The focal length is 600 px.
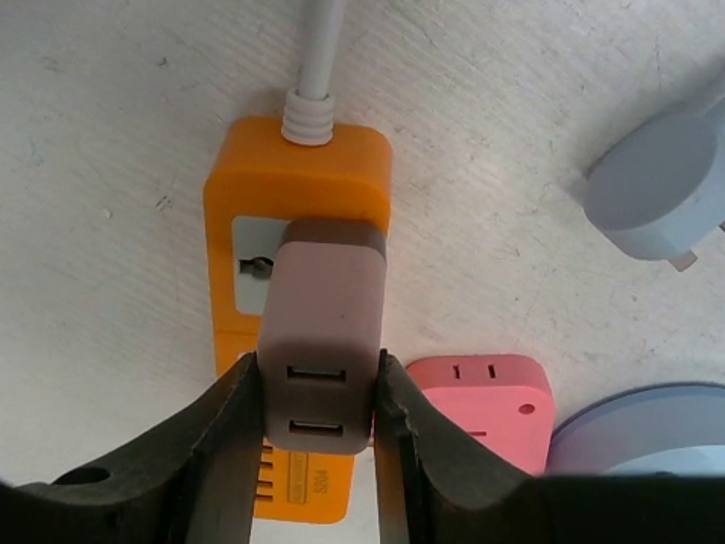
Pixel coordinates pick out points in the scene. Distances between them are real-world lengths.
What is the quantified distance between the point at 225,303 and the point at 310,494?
0.319 ft

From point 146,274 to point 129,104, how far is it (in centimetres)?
6.1

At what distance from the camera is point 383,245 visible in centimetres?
14.9

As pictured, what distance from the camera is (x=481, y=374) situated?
0.703ft

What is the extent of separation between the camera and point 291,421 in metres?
0.134

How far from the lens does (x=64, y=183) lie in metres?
0.187

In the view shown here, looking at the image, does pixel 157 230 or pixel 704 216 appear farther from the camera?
pixel 157 230

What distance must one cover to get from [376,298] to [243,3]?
8.4 centimetres

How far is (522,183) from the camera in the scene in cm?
18.0

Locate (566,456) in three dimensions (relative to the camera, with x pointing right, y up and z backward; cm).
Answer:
(8.1, -7.3, -23.4)

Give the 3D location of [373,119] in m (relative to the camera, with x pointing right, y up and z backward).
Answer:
(0.003, 0.043, -0.170)

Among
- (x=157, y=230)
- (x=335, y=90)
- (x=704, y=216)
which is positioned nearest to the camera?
(x=704, y=216)

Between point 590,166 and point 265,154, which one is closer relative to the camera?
point 265,154

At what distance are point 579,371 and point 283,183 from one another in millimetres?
141

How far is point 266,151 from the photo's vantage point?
0.153 meters

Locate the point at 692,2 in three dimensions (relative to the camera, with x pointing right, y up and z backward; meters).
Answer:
(0.081, 0.066, -0.150)

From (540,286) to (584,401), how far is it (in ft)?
0.206

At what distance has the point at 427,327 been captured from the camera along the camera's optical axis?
21.6 cm

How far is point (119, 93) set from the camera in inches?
6.65

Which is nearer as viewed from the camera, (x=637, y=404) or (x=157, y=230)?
(x=157, y=230)

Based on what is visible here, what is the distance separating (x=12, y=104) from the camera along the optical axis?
0.563 feet

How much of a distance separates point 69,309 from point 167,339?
0.038m

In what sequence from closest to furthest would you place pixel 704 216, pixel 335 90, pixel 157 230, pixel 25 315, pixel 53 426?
pixel 704 216, pixel 335 90, pixel 157 230, pixel 25 315, pixel 53 426
